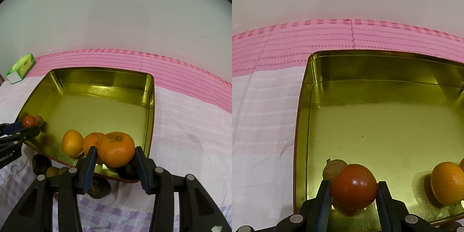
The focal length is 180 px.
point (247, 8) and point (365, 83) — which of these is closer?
point (365, 83)

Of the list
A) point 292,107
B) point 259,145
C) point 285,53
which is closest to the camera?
point 259,145

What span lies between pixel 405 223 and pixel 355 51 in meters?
0.17

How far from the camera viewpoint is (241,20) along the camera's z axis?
0.986 feet

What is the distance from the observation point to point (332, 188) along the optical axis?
0.348 ft

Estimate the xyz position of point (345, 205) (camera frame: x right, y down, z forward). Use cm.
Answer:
(-0.2, 5.8, 10.3)

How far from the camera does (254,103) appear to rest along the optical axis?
0.20m

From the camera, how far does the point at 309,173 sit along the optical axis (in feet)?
0.51

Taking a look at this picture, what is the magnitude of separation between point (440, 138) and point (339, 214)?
139mm

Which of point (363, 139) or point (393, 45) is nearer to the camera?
point (363, 139)

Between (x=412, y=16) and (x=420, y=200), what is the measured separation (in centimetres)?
36.0

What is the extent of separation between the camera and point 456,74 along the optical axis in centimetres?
20.9

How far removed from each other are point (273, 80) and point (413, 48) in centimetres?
24.2

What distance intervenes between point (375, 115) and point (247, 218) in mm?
176

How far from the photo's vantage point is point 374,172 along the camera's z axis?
0.16 m

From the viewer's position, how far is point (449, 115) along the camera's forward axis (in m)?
0.20

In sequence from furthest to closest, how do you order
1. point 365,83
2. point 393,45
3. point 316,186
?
point 393,45 → point 365,83 → point 316,186

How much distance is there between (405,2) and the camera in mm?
297

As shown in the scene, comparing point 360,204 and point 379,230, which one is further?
point 379,230

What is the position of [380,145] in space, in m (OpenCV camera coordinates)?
(0.033, 0.030, 0.175)

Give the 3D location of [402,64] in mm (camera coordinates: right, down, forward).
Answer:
(66, -66, 204)

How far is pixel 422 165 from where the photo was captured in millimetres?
163

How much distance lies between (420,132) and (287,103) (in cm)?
15.9
